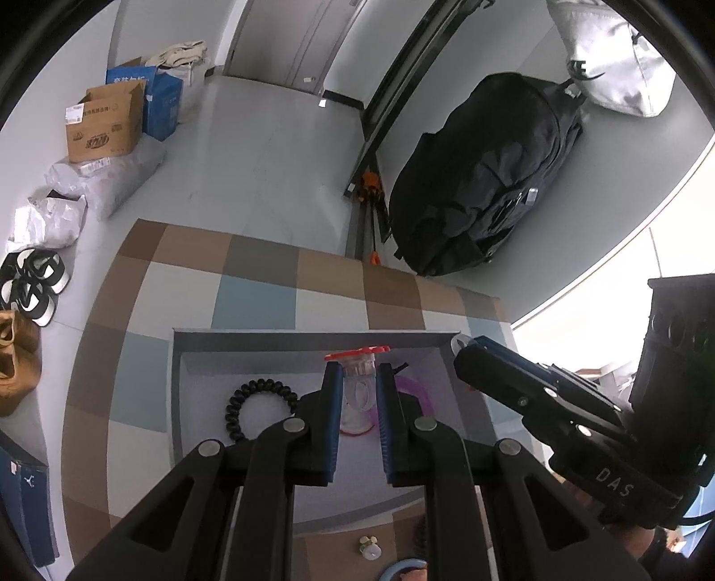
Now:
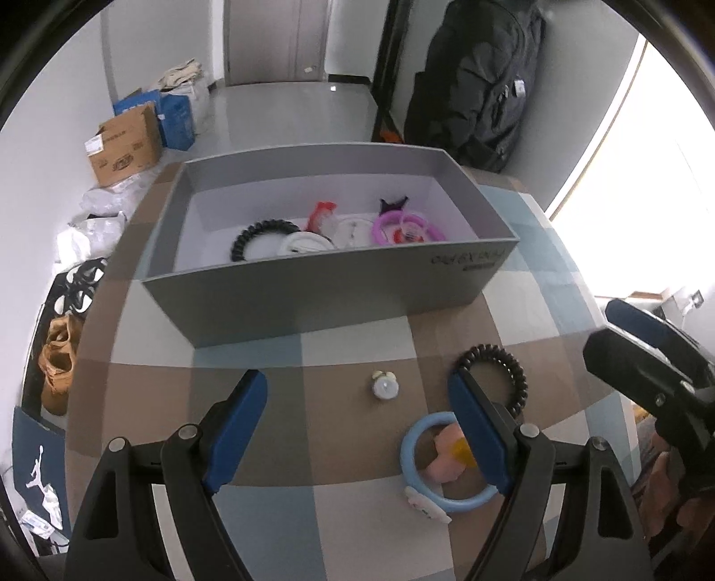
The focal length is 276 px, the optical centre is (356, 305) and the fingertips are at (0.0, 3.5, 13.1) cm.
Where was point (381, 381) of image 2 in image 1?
[369, 550]
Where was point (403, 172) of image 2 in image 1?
[411, 346]
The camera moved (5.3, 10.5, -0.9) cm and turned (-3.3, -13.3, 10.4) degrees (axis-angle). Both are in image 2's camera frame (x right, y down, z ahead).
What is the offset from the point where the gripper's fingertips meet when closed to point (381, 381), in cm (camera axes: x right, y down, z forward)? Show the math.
Same point in image 1: (369, 550)
Lens distortion: too large to triangulate
Estimated depth ≈ 13.4 cm
Right of the camera = (x − centre x) × depth ÷ focal length = (381 − 356) × 13.4 ÷ 276 = 1.2 cm
Down from the camera = (y − centre y) × depth ÷ focal length = (381 − 305) × 13.4 ÷ 276 = 3.7 cm
From the fingertips = (right, down, depth) − fingertips = (1.2, 3.7, 13.4) − (0.0, 3.5, 13.1) = (1.2, 0.2, 0.3) cm
Between the fingers? yes
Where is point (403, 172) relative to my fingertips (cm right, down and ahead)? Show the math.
Same point in image 1: (411, 346)
Lens distortion: too large to triangulate
Estimated depth ≈ 18.6 cm
Right of the camera ≈ 3.5 cm
Down from the camera ≈ -9.8 cm
From the fingertips = (right, down, depth) − fingertips = (3.5, -9.8, 18.6) − (0.0, 3.5, 13.1) = (3.5, -13.3, 5.5) cm
Between the fingers? no
